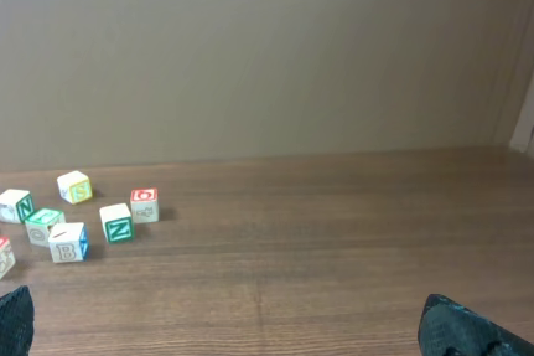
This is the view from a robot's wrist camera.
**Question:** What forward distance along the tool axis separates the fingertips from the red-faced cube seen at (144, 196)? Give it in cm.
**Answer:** about 34.7 cm

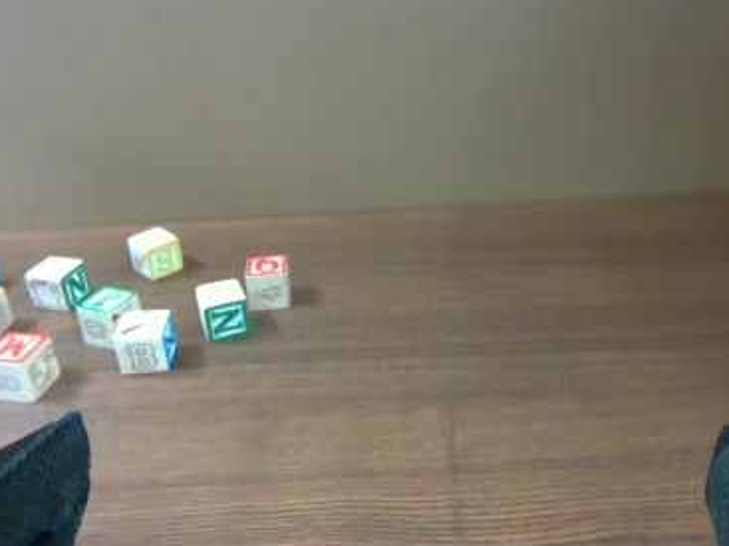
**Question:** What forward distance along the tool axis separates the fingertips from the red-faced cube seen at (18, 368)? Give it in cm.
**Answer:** about 23.6 cm

